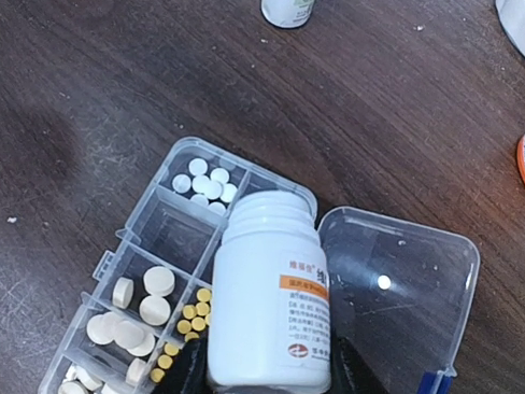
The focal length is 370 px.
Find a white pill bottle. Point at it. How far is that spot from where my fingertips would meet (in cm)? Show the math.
Where the fingertips would meet: pixel (268, 354), depth ≈ 9.2 cm
White pill bottle: pixel (270, 341), depth ≈ 7.3 cm
Ahead = object depth − fingertip depth = 7.3 − 9.2 = -1.9 cm
Right of the fingertips ≈ 0.0 cm
Down from the fingertips ≈ -1.5 cm
Distance = √(ahead² + right² + down²) = √((-1.9)² + 0.0² + (-1.5)²) = 2.4 cm
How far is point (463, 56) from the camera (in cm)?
22.1
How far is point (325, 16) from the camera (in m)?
0.22
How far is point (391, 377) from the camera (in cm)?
13.2
